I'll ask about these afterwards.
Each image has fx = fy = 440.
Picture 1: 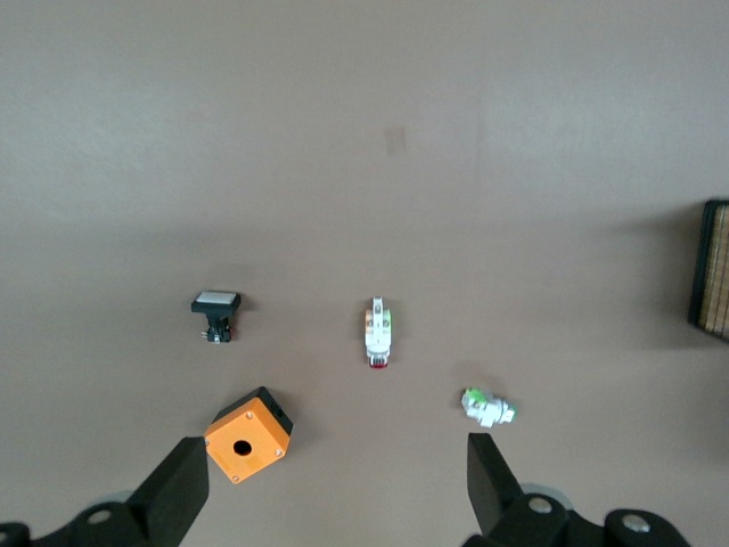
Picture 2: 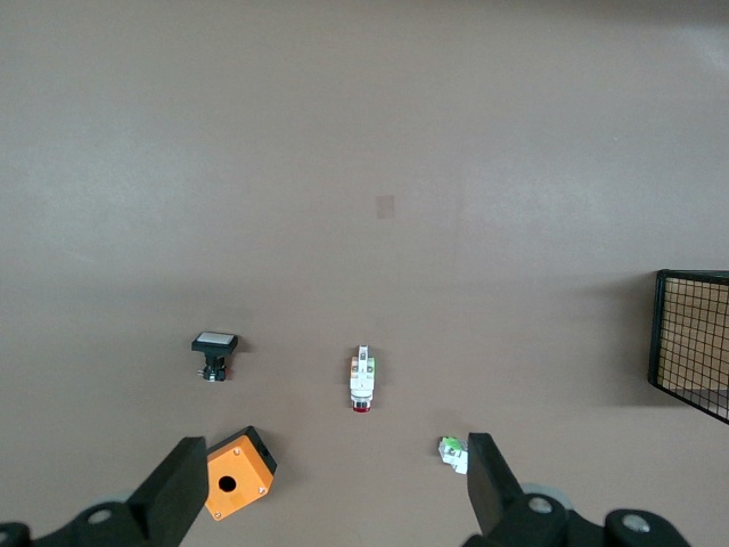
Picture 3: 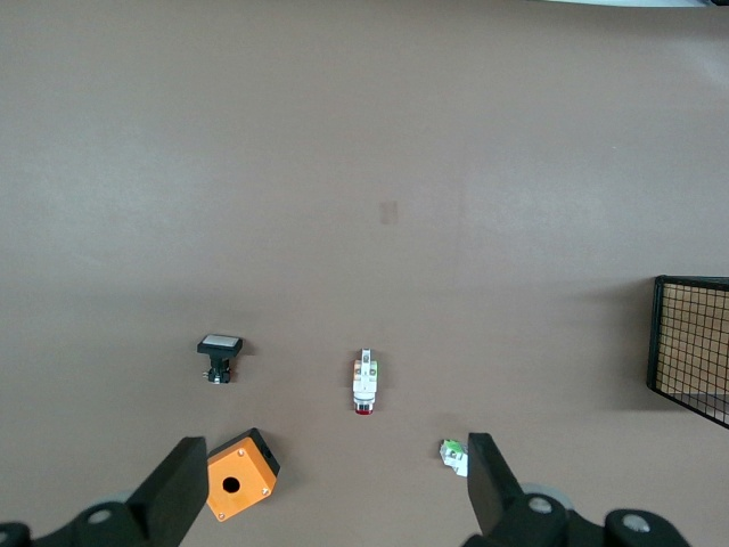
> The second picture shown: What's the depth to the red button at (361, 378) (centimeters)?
From the lens, the red button at (361, 378) is about 55.9 centimeters away.
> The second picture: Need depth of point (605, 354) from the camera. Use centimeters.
From where the picture was taken, point (605, 354) is about 59.5 centimeters away.
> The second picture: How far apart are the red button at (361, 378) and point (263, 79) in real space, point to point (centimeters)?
The 3D distance between the red button at (361, 378) and point (263, 79) comes to 39.6 centimeters.
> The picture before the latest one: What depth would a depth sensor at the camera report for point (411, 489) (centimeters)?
The camera is separated from point (411, 489) by 61.4 centimeters.
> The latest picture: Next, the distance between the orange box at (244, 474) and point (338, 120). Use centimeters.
The distance from the orange box at (244, 474) to point (338, 120) is 46.4 centimeters.
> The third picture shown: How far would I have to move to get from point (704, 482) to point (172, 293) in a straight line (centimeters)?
Point (704, 482) and point (172, 293) are 78.7 centimeters apart.
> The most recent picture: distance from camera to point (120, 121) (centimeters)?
From the lens, point (120, 121) is about 56.8 centimeters away.
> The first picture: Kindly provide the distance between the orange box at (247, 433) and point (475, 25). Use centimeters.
The vector from the orange box at (247, 433) to point (475, 25) has a length of 52.1 centimeters.
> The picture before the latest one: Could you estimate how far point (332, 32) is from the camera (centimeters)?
The camera sees point (332, 32) at a depth of 54.5 centimeters.
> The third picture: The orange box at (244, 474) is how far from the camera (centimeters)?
Looking through the camera, the orange box at (244, 474) is about 54.7 centimeters away.
